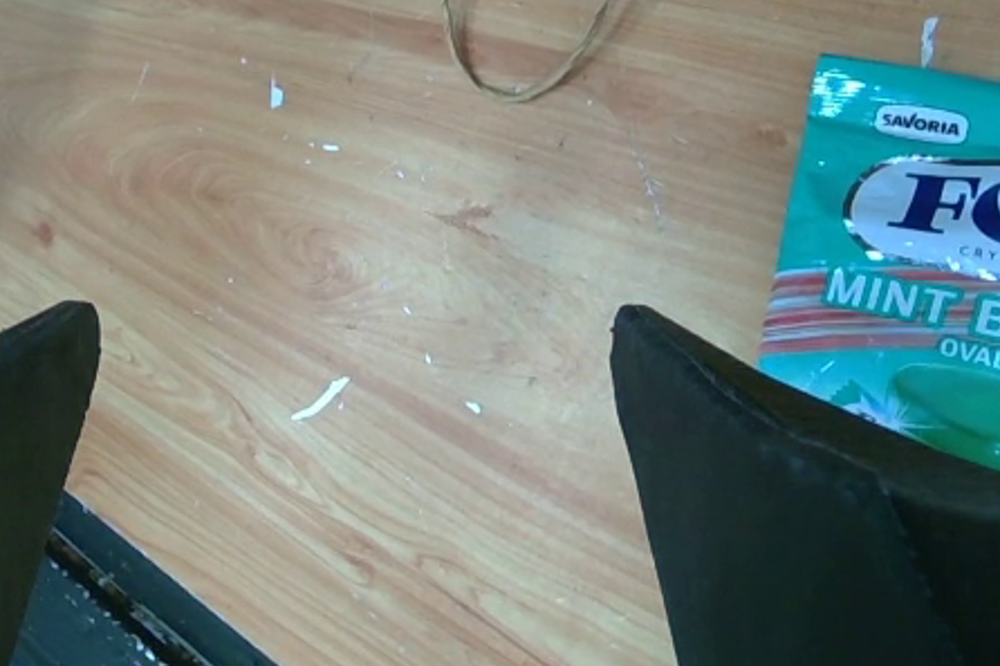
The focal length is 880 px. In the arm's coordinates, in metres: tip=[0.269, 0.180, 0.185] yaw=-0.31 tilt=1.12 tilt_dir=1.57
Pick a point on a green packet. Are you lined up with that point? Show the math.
Green packet: pixel (940, 306)
Going straight down, the gripper lands at: (646, 342)
Error right in the picture ≈ 0.086 m
Error up in the picture ≈ 0.008 m
Picture right, in the arm's axes = (cos(yaw), sin(yaw)) = (cos(-0.31), sin(-0.31)) = (0.952, -0.305)
Picture up, in the arm's axes = (-sin(yaw), cos(yaw)) = (0.305, 0.952)
Move = error right · picture right + error up · picture up = 0.086 · (0.952, -0.305) + 0.008 · (0.305, 0.952) = (0.084, -0.019) m
Target = tip + move = (0.269, 0.180) + (0.084, -0.019) = (0.353, 0.161) m
Distance to move = √(0.084² + (-0.019)²) = 0.086 m
Lined up (within 0.02 m)? 0.086 ≥ 0.02, so no
